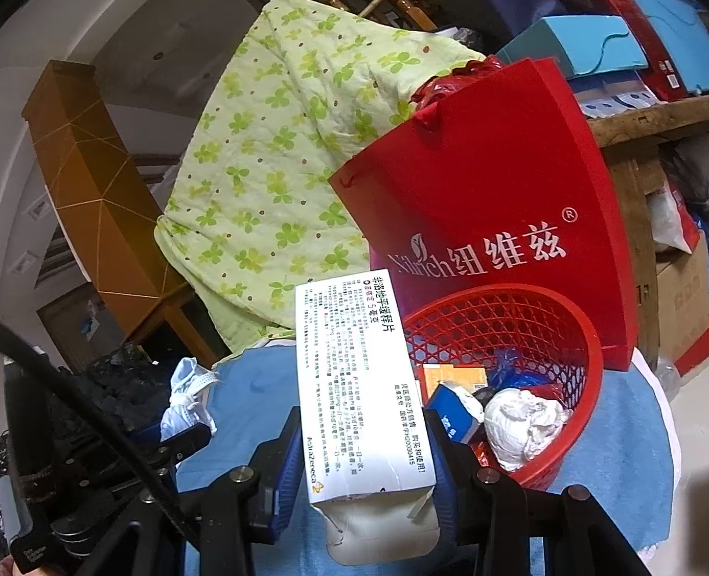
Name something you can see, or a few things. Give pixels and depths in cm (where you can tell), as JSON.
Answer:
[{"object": "white printed medicine box", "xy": [356, 381], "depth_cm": 11.3}, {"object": "basket", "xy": [580, 381]}]

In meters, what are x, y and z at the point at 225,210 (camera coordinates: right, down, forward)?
(-0.542, -0.340, 1.230)

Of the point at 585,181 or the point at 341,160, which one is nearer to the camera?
the point at 585,181

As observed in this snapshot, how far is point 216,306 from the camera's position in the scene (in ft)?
4.371

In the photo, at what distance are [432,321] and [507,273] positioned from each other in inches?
3.97

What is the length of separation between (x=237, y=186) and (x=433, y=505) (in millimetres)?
1324

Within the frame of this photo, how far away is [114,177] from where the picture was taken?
1.165 meters

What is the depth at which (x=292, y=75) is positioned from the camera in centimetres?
93.0

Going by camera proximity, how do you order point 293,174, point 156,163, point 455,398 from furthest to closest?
point 156,163 > point 293,174 > point 455,398

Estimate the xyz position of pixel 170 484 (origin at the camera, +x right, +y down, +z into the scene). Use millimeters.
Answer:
(-106, 106, 128)

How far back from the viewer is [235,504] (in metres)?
0.061

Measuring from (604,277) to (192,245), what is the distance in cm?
141.5

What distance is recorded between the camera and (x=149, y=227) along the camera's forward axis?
127.8cm

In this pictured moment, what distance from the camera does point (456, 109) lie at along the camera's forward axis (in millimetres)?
218

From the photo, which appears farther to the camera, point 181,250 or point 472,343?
point 181,250

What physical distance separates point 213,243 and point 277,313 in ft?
1.479

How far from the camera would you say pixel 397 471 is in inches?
3.44

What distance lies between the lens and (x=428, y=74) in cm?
53.6
